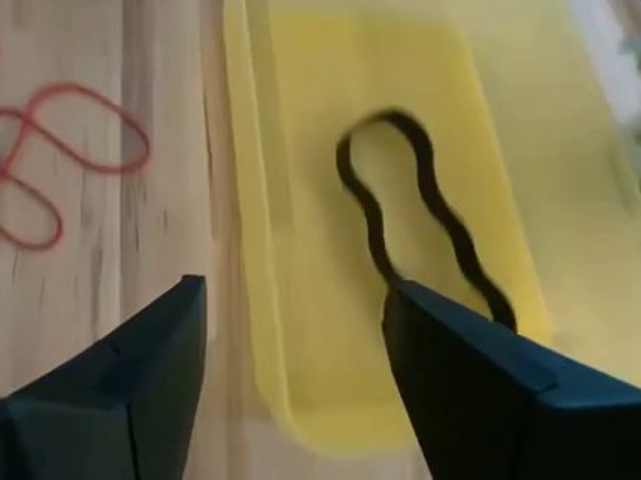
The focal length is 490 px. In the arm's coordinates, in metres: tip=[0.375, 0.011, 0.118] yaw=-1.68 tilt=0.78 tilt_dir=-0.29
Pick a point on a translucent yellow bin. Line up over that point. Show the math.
Translucent yellow bin: pixel (415, 23)
Going straight down, the gripper lands at: (228, 356)
Gap right in the image ≈ 0.119 m
Gap up in the image ≈ 0.216 m
Image right, in the arm's axes = (cos(yaw), sin(yaw)) = (cos(-1.68), sin(-1.68)) = (-0.109, -0.994)
Image up, in the arm's axes = (-sin(yaw), cos(yaw)) = (0.994, -0.109)
Move = gap right · image right + gap up · image up = 0.119 · (-0.109, -0.994) + 0.216 · (0.994, -0.109) = (0.202, -0.142) m
New position = tip + move = (0.375, 0.011) + (0.202, -0.142) = (0.577, -0.131) m
Distance to move = √(0.202² + (-0.142)²) = 0.247 m
Already lined up (within 0.02 m)? 0.247 ≥ 0.02, so no
